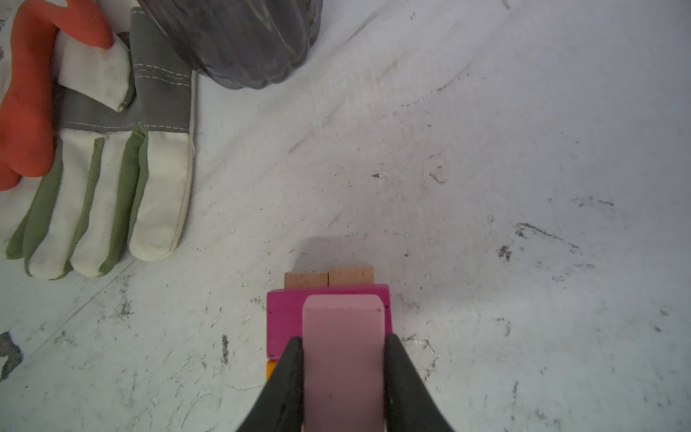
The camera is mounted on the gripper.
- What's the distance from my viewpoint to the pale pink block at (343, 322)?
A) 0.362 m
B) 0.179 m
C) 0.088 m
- C
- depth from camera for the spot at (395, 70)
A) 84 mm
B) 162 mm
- B
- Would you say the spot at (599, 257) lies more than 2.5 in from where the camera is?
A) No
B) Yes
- B
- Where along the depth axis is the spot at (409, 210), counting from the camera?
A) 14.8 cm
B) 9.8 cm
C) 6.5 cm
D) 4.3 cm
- A
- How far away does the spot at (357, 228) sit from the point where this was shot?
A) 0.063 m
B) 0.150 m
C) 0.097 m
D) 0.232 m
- B
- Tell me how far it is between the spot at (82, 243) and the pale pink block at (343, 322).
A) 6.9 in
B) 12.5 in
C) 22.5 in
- A
